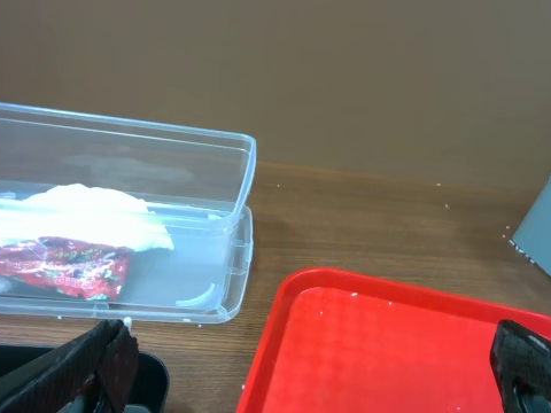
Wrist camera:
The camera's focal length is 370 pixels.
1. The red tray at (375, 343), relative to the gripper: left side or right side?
Right
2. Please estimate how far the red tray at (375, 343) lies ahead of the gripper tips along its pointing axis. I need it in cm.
16.6 centimetres
